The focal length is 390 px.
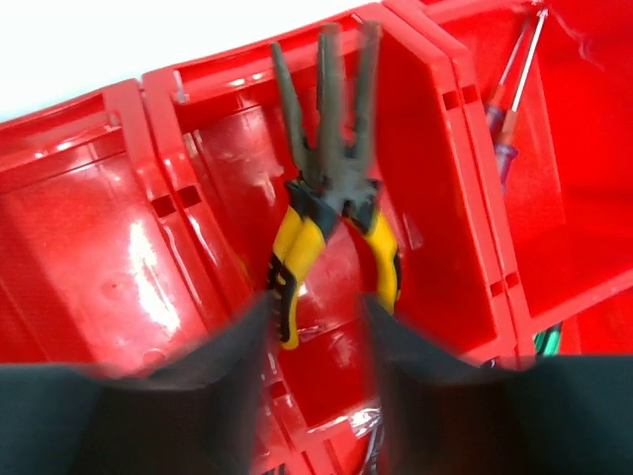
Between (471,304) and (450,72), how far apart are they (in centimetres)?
11.1

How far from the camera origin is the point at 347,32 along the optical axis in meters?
0.180

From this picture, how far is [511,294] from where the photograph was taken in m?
0.185

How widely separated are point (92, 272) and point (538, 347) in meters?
0.298

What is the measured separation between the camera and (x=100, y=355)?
21.8cm

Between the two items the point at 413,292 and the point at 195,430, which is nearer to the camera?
the point at 195,430

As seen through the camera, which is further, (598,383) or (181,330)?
(181,330)

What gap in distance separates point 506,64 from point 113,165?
0.236 metres

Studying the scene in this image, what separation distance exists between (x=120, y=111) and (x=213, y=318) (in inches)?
3.61

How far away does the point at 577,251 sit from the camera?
0.772 ft

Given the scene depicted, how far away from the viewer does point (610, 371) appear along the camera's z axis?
0.112ft

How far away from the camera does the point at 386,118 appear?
8.13 inches

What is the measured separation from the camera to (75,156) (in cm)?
17.7

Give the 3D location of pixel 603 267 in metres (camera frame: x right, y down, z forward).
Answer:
(0.158, 0.015, 0.215)

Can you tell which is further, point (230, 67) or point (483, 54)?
point (483, 54)

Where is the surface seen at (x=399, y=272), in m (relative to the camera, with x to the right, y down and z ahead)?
(0.042, 0.018, 0.212)

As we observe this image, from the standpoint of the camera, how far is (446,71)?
0.156 metres

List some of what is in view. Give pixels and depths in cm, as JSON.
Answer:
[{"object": "red-handled screwdriver", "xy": [509, 126], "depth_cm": 23.9}]
